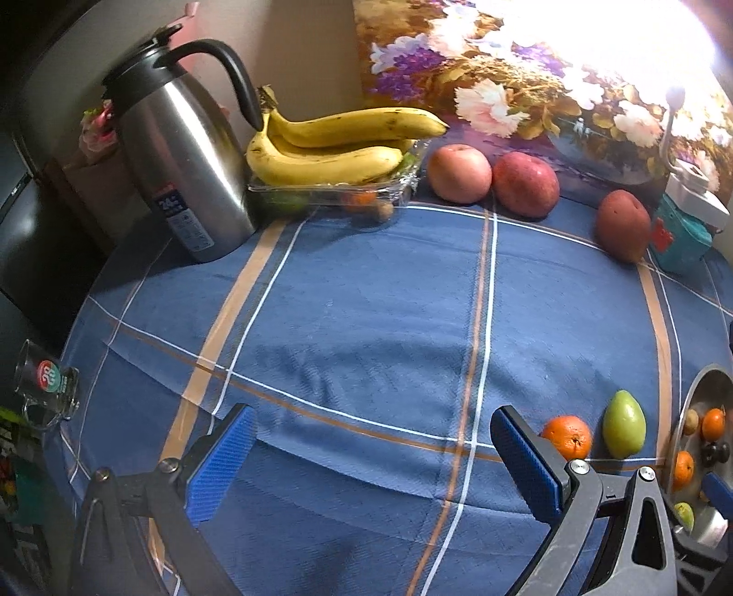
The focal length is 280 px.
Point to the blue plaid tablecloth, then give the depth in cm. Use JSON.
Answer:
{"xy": [367, 321], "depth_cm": 22.4}

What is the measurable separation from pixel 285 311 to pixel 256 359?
0.161 ft

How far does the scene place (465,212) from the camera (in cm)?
27.0

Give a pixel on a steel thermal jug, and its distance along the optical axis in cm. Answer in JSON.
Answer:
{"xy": [183, 165], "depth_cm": 19.3}

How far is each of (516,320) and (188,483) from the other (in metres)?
0.23

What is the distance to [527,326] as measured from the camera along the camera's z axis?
0.20 meters

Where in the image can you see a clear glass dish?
[330, 195]

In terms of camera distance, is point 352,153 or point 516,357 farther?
point 352,153

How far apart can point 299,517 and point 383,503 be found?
6.0cm

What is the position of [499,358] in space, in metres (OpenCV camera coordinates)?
(0.096, 0.027, 0.195)

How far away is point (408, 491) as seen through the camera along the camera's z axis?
16.0 cm

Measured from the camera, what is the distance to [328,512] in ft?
0.52

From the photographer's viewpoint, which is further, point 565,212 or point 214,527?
point 565,212

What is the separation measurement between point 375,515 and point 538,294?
0.718ft

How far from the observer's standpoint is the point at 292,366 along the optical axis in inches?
8.43

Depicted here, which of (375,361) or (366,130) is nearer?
(375,361)

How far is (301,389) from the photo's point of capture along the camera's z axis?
20.4 centimetres

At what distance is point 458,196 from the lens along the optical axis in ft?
0.87

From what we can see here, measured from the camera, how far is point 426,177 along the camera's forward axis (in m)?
0.28

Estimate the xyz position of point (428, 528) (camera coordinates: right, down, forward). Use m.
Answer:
(0.038, 0.136, 0.146)
